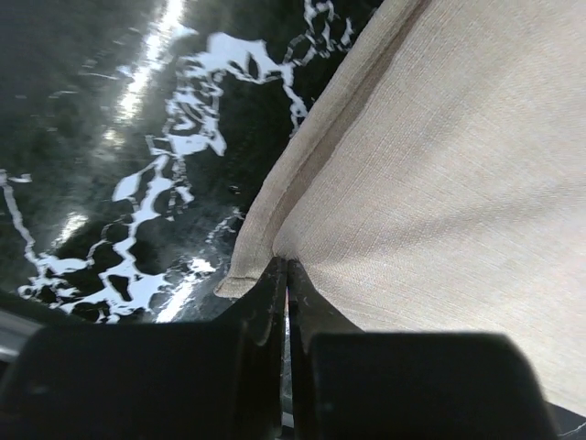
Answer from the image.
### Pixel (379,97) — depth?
Maybe 13.1 cm.

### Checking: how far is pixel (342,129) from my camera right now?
Its depth is about 13.7 cm.

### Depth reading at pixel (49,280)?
It's 16.6 cm away.

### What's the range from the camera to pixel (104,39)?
Depth: 11.5 cm.

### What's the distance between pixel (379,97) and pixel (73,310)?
About 17.4 cm.

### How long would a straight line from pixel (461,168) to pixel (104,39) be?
Roughly 14.0 cm.

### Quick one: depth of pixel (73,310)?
That's 17.7 cm.

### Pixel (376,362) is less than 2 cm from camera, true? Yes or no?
No

